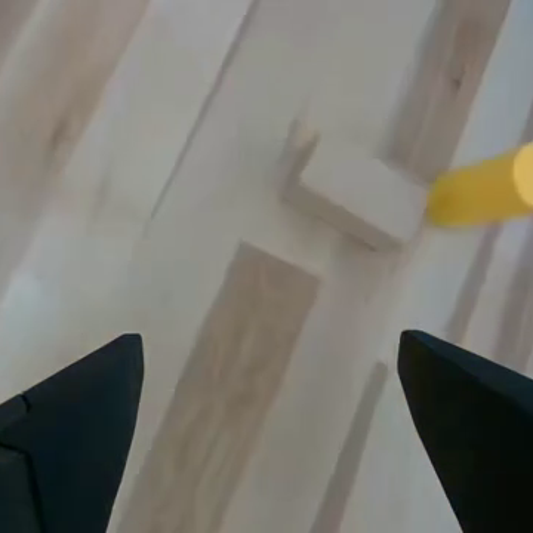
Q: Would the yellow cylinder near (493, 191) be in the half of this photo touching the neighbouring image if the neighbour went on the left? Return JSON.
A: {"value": "no"}
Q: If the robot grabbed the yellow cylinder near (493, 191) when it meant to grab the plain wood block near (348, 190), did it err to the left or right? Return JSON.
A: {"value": "right"}
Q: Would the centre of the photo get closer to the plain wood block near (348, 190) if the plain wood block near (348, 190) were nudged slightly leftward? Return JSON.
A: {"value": "yes"}
